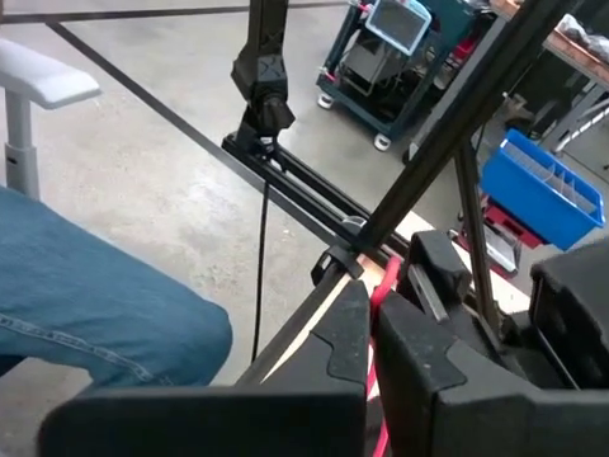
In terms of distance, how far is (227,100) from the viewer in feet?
7.211

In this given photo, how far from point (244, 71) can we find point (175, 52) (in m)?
2.023

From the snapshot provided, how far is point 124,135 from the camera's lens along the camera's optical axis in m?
1.724

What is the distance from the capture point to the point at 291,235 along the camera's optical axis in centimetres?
168.2

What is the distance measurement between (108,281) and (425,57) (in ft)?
6.925

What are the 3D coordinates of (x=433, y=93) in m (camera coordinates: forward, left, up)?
(2.471, -0.792, 0.829)

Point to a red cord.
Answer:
(372, 377)

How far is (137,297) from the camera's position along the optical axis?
54.0 centimetres

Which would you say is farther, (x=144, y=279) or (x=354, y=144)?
(x=354, y=144)

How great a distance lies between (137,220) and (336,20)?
10.513 ft

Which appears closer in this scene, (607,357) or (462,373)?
(462,373)

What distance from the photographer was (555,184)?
6.173ft

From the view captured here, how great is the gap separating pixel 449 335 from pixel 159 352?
50.8 centimetres

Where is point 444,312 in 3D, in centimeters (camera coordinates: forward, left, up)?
(19.6, -6.8, -4.1)

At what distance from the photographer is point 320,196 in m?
0.675

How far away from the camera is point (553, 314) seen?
13.8cm

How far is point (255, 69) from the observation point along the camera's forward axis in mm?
543

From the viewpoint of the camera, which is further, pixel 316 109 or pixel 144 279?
pixel 316 109
